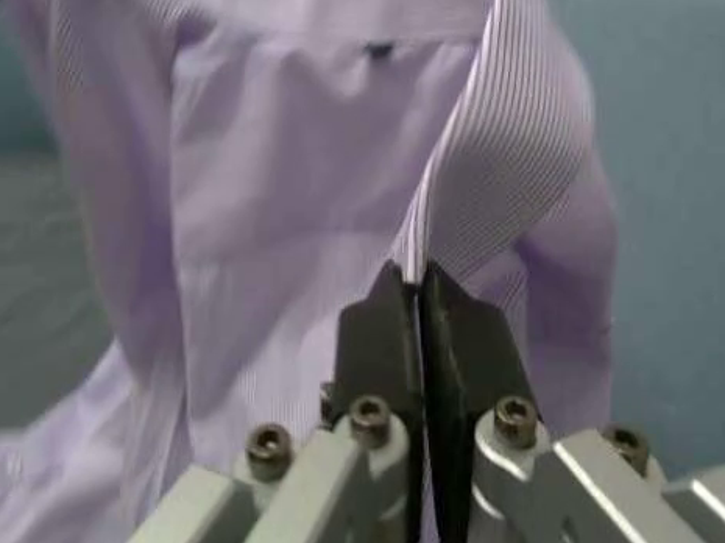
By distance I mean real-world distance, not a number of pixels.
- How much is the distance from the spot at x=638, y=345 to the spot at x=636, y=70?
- about 0.178 metres
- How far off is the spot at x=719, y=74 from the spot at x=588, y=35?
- about 0.104 metres
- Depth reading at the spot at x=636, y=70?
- about 0.424 metres
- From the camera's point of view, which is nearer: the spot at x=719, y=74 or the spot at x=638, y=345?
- the spot at x=719, y=74
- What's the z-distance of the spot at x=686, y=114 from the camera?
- about 0.405 metres
